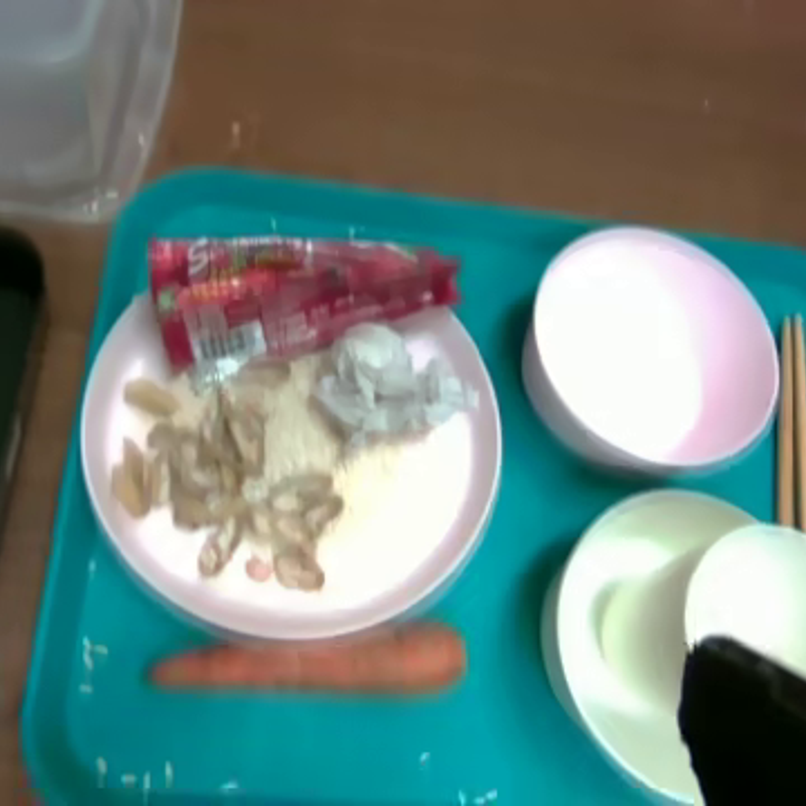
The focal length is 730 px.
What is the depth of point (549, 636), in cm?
30.1
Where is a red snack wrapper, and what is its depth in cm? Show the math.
Location: (289, 292)
Opposite edges: (156, 305), (458, 298)
Span in pixels = sqrt((458 - 156)**2 + (305 - 298)**2) = 302 px
True span ~ 13.5 cm
Depth = focal length * true span / span in pixels = 730 * 13.5 / 302 = 32.6 cm
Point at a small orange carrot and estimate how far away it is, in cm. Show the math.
Location: (301, 659)
Opposite edges: (164, 658), (464, 658)
Span in pixels = 464 - 164 = 300 px
True span ~ 12.2 cm
Depth = focal length * true span / span in pixels = 730 * 12.2 / 300 = 29.7 cm
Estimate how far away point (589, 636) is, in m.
0.309
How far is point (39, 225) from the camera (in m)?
0.363
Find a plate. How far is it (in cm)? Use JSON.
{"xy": [430, 513], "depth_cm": 33.3}
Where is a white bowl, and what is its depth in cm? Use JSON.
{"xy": [619, 616], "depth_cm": 30.3}
